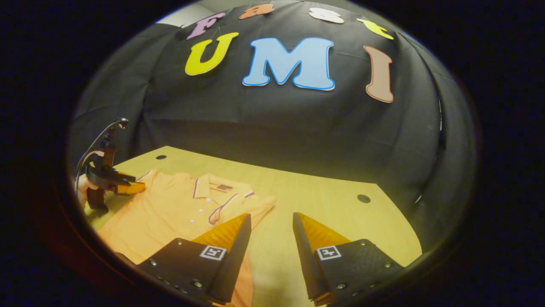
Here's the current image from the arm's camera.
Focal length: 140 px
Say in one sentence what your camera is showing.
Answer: A collared shirt lies on a table in front of a dark cloth backdrop with colourful letters, with gripper fingers at the bottom and another gripper at the left.
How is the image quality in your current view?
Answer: The picture is somewhat dim and soft, with a strong fisheye look and black edges.
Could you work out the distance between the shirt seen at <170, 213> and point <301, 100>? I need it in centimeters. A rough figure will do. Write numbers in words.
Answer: Fifty-four centimetres
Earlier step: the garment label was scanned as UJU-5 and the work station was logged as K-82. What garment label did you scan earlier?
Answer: The garment label was UJU-5.
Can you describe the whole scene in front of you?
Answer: I see a pale yellowish table with a light orange collared shirt spread on its left side. My two gripper fingers, with orange-yellow tips and black-and-white square markers, reach in from the bottom, and another gripper is at the left. Behind the table hangs a dark cloth with large colourful letters on it.
